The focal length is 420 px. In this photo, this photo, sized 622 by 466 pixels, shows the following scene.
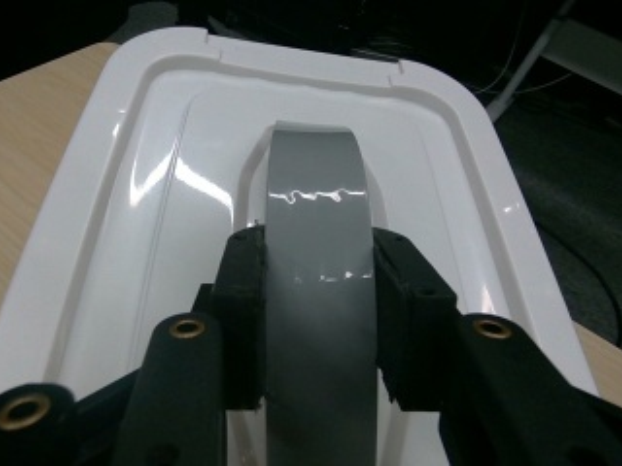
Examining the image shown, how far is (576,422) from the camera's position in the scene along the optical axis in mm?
53

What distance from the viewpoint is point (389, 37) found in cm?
193.0

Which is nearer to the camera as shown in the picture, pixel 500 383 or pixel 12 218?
pixel 500 383

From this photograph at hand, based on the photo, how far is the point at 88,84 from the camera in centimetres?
46.4

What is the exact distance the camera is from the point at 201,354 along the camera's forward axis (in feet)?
0.20

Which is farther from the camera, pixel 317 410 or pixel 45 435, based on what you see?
pixel 317 410

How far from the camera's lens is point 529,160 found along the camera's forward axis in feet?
5.54

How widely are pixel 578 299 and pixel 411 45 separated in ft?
4.10

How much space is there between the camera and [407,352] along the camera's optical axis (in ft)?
0.25

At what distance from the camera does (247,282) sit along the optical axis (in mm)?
75

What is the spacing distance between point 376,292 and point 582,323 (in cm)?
140.8

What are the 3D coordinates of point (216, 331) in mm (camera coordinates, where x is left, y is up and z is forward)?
(15, -16, 68)

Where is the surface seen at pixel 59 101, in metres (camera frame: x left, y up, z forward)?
(0.273, 0.143, 0.437)

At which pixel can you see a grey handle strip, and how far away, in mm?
(319, 253), 94 mm

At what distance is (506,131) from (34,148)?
5.851 ft

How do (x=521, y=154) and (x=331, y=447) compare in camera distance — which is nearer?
(x=331, y=447)

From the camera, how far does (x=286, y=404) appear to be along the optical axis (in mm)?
87
